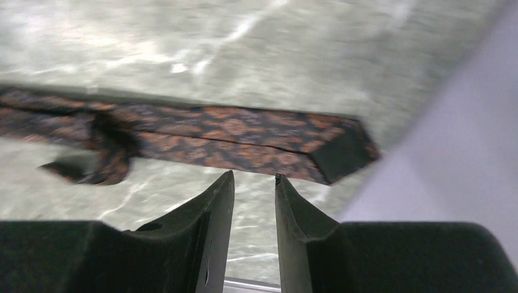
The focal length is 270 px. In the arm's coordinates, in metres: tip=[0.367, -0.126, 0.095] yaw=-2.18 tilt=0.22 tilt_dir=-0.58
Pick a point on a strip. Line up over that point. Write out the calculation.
Strip: at (308, 146)
Going straight down, the gripper lands at: (258, 103)
Gap right in the image ≈ 0.045 m
Gap up in the image ≈ -0.044 m
Image right, in the arm's axes = (cos(yaw), sin(yaw)) = (cos(-2.18), sin(-2.18)) = (-0.572, -0.820)
Image up, in the arm's axes = (-sin(yaw), cos(yaw)) = (0.820, -0.572)
Move = gap right × image right + gap up × image up = 0.045 × (-0.572, -0.820) + (-0.044) × (0.820, -0.572) = (-0.062, -0.012) m
New position = tip + move = (0.367, -0.126) + (-0.062, -0.012) = (0.305, -0.138) m
Length of the move = √((-0.062)² + (-0.012)²) = 0.063 m
Lined up to begin with (within 0.02 m)? 0.063 ≥ 0.02, so no
